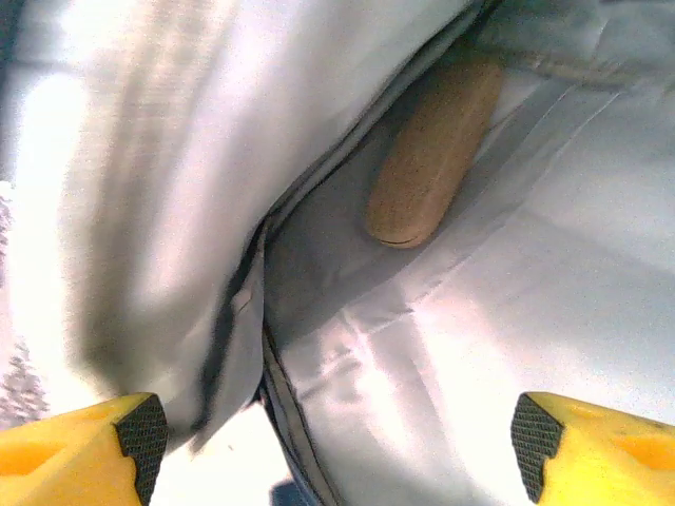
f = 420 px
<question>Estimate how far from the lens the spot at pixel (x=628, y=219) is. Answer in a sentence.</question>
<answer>The spot at pixel (x=628, y=219) has a depth from the camera of 202 millimetres.</answer>
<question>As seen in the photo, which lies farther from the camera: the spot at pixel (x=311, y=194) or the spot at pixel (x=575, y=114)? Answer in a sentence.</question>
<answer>Looking at the spot at pixel (x=311, y=194) and the spot at pixel (x=575, y=114), the one further back is the spot at pixel (x=311, y=194).</answer>
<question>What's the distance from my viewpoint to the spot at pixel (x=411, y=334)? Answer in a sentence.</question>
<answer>Judging by eye, the spot at pixel (x=411, y=334) is 254 millimetres from the camera.</answer>
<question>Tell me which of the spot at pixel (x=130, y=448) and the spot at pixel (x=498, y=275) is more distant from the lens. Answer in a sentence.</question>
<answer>Of the spot at pixel (x=130, y=448) and the spot at pixel (x=498, y=275), the more remote from the camera is the spot at pixel (x=498, y=275).</answer>
